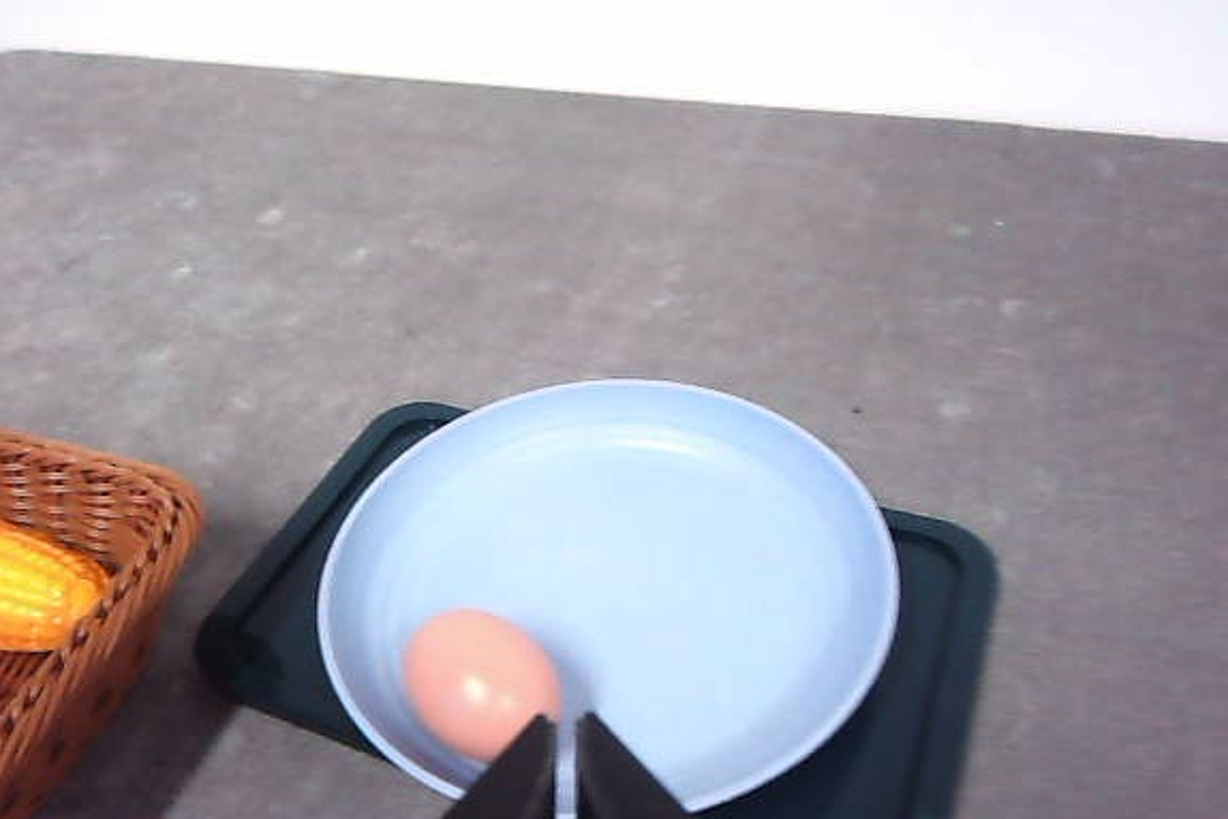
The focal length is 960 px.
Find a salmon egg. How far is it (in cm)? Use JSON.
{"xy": [480, 678], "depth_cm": 29.6}
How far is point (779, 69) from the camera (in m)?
0.628
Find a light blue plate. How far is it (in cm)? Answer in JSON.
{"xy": [687, 550], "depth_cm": 36.8}
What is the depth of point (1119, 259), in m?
0.493
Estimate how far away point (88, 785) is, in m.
0.328
